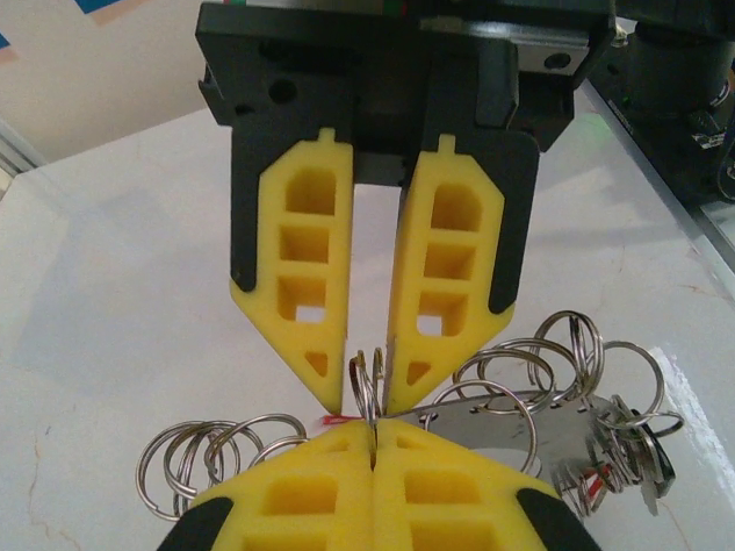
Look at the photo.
The range from the camera to the point at (365,472) is 70 millimetres.
In the comparison between the point at (119,337) and the point at (215,163), the closer to the camera is the point at (119,337).
The camera is separated from the point at (369,292) by 338 millimetres.
Relative to the camera, the point at (362,133) sits at a depth of 131 millimetres.
In this image, the depth of the point at (247,148) is roughly 100 millimetres.
The point at (362,133) lies at a distance from the point at (247,148) of about 42 millimetres.
The camera sees the point at (430,64) at a depth of 102 millimetres.
